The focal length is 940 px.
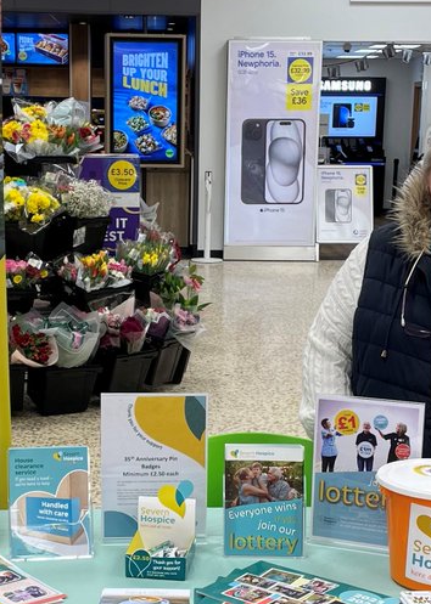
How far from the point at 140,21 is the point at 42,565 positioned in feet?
30.7

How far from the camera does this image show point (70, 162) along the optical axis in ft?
17.8

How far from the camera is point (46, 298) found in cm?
509

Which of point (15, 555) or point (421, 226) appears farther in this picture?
point (421, 226)

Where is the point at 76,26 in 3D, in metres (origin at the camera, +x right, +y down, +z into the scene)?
(-1.55, -3.07, 10.32)

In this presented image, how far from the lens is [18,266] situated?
4.90 metres

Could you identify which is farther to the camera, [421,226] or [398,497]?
[421,226]

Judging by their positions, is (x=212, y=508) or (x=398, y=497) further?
(x=212, y=508)

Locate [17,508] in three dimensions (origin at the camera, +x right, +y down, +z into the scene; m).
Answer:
(-0.38, 0.40, 1.79)

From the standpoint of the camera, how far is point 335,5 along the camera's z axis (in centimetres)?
1014

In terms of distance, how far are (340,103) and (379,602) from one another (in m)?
17.0

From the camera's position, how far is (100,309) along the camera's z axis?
16.7 feet

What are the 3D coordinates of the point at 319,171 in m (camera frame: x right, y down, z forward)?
(1.15, -1.46, 10.65)

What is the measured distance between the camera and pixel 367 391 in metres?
2.22

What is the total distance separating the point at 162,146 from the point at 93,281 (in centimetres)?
566

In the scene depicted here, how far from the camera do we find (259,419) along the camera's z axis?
486cm

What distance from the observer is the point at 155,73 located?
1026 centimetres

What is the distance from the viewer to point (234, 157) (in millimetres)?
10261

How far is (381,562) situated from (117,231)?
4183mm

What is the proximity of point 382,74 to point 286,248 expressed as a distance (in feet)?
27.3

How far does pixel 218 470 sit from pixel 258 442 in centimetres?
20
